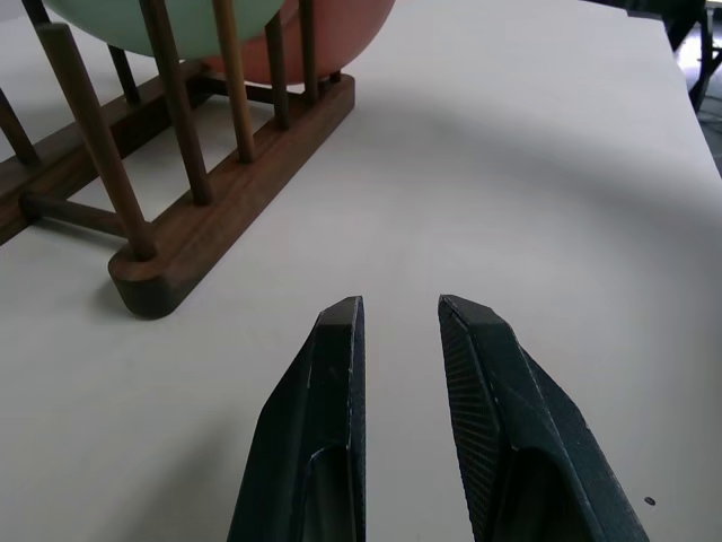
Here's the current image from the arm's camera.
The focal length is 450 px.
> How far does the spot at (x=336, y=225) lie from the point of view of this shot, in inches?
Looks like 8.6 in.
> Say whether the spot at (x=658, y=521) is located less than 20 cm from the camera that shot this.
Yes
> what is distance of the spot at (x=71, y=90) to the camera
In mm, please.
Close to 122 mm.
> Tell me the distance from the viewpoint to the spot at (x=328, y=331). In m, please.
Estimated at 0.079 m.
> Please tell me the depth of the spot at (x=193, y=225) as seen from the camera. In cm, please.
It's about 18.2 cm away.
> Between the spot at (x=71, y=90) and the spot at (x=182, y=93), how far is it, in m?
Approximately 0.044 m.
